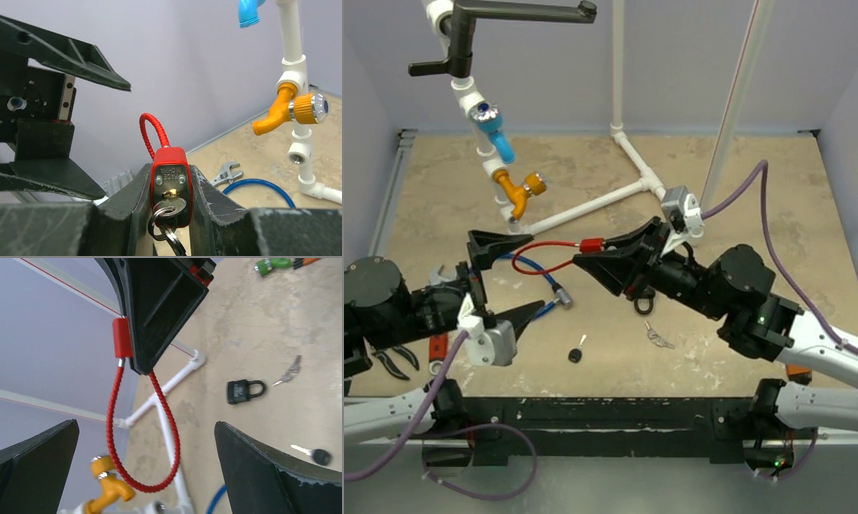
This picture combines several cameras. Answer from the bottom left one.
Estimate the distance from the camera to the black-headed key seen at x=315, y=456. About 0.402 m
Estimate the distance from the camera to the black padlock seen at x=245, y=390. About 0.528 m
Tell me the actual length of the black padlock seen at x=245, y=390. About 0.088 m
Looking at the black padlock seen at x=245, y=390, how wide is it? About 0.053 m
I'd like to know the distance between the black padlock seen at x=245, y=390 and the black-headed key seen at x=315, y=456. About 0.188 m
